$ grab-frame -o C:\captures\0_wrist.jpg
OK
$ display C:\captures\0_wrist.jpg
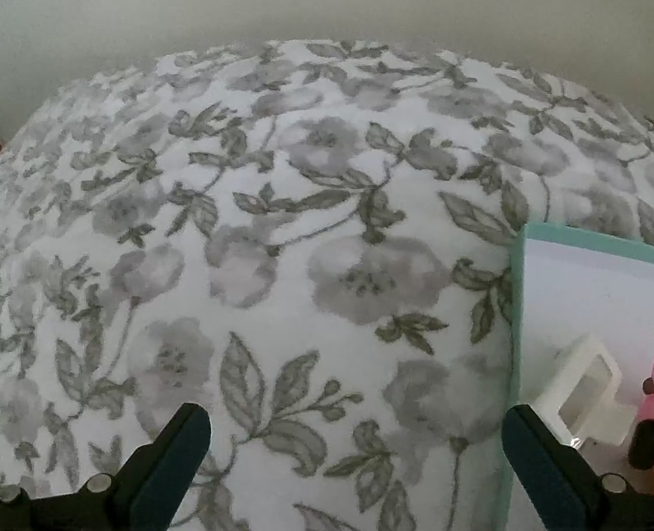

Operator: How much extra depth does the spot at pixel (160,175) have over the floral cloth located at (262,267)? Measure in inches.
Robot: About 2.4 inches
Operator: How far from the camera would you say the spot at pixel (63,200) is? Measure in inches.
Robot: About 12.3 inches
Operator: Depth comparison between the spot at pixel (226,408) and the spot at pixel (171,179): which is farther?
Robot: The spot at pixel (171,179)
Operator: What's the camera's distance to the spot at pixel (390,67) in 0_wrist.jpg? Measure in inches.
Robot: About 12.8 inches
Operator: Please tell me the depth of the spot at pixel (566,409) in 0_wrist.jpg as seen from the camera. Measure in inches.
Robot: About 5.0 inches
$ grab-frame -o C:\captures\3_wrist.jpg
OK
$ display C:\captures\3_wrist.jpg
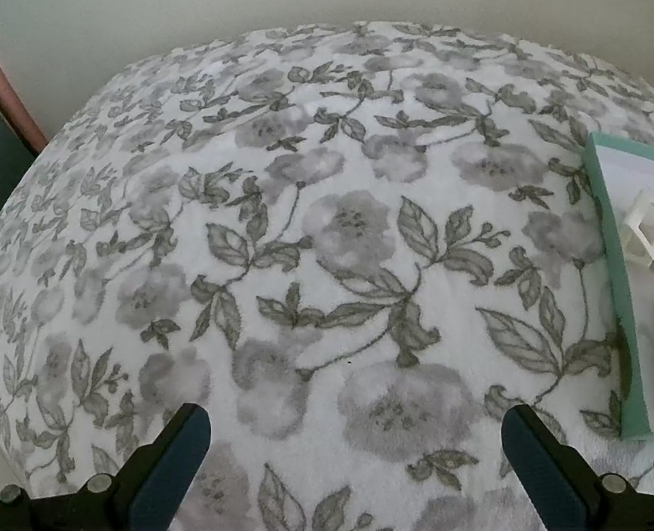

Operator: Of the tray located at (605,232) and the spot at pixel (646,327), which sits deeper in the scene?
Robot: The tray located at (605,232)
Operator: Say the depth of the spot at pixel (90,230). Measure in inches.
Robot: About 13.3 inches
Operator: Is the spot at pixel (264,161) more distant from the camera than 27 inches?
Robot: No
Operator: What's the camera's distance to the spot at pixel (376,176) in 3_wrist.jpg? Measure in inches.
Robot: About 10.9 inches
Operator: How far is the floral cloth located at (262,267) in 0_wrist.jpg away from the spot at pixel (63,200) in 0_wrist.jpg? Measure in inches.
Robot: About 10.9 inches
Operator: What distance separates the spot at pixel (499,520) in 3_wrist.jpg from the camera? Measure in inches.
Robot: About 5.4 inches
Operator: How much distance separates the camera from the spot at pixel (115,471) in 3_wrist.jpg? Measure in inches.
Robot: About 7.7 inches
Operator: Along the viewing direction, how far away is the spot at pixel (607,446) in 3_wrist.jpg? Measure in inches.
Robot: About 5.5 inches
